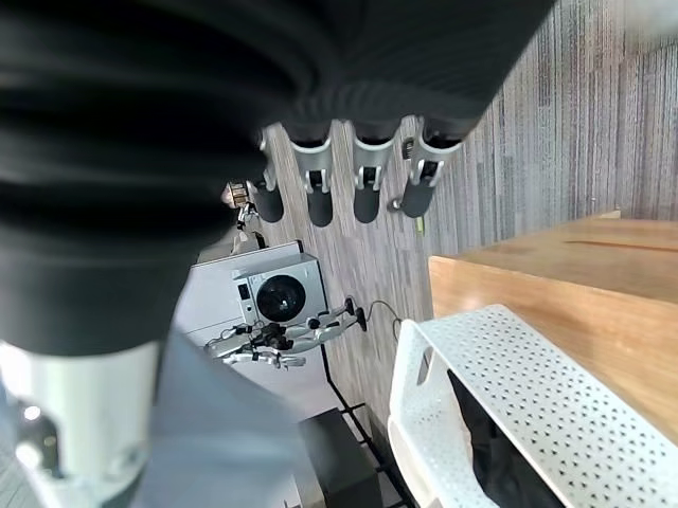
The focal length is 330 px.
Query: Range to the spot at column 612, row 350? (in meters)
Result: 0.300 meters
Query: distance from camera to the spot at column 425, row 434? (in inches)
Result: 18.7 inches
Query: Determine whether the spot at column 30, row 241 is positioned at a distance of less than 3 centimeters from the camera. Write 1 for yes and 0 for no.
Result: 0
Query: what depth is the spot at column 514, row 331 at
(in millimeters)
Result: 370 millimeters
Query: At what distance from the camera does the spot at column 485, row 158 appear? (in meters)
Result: 0.831 meters
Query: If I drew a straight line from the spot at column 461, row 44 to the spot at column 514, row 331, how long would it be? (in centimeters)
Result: 37.7 centimeters
